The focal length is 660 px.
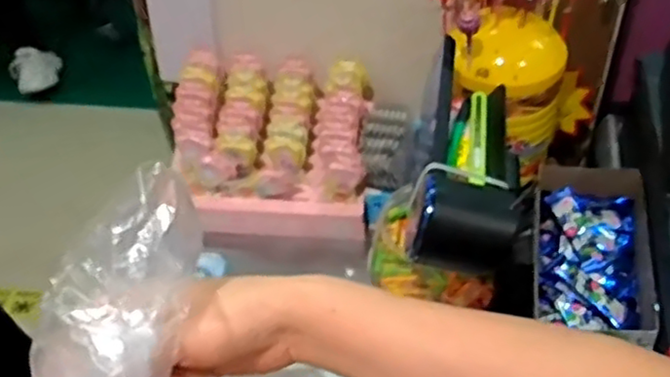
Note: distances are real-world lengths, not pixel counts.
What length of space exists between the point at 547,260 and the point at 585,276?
4.9 centimetres

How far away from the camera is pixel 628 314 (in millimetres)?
669

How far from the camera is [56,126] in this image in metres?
2.425

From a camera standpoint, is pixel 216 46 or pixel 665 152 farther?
pixel 216 46

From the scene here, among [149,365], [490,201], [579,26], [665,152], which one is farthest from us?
[579,26]

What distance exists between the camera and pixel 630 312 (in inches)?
26.44

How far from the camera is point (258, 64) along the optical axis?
86.4 cm

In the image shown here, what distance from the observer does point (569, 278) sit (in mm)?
691

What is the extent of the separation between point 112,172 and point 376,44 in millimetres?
1864

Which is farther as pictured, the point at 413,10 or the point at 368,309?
the point at 413,10

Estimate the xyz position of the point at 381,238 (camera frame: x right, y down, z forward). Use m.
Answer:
(0.048, 0.050, 0.653)

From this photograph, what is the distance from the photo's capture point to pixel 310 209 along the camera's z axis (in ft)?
2.692

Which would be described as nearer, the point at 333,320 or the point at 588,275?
the point at 333,320

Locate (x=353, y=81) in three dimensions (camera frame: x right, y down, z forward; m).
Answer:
(0.026, -0.126, 0.803)

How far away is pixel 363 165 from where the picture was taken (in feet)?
2.577

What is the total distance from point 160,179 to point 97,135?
226.4 cm

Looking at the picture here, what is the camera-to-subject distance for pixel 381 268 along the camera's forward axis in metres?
0.648

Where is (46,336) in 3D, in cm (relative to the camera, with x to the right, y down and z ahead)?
(-12.2, 6.6, 31.5)

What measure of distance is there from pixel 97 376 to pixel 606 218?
0.630 meters

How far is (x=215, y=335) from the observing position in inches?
13.92

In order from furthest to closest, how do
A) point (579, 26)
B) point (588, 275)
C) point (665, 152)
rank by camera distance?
point (579, 26)
point (588, 275)
point (665, 152)

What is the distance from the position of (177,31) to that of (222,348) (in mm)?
592

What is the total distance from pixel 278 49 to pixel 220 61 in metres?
0.077
